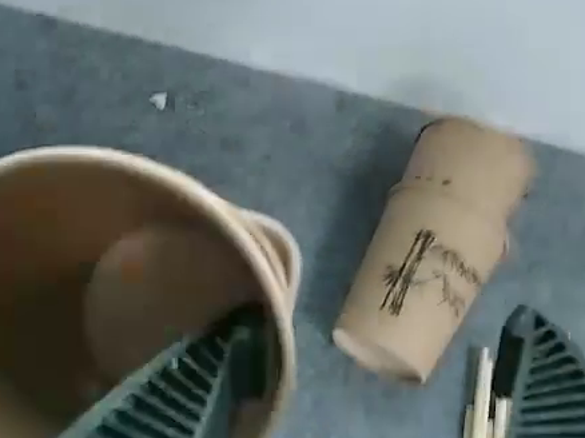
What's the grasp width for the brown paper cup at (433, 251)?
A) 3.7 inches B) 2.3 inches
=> B
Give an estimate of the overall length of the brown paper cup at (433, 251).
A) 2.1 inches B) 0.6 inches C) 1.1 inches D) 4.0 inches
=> D
